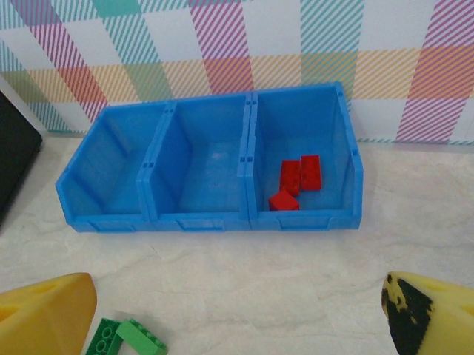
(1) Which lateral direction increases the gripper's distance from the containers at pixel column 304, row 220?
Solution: left
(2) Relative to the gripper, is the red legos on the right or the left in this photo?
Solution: right
